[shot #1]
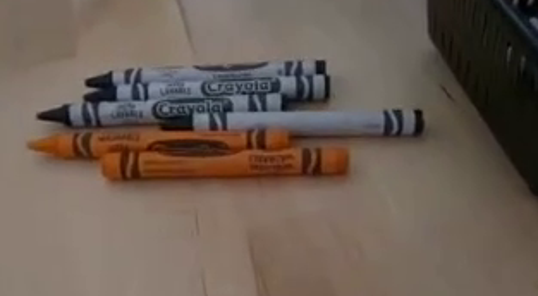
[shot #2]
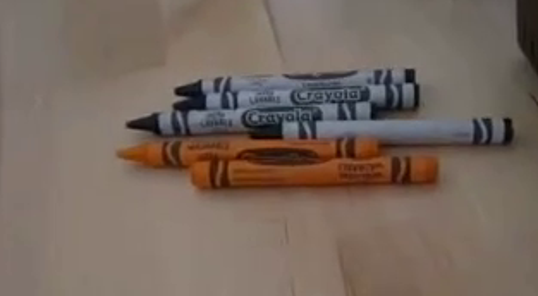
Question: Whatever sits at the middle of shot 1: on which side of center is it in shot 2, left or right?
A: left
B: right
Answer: B: right

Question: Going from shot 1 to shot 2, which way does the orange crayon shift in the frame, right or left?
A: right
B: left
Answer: A: right

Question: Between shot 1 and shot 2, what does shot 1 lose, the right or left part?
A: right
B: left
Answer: B: left

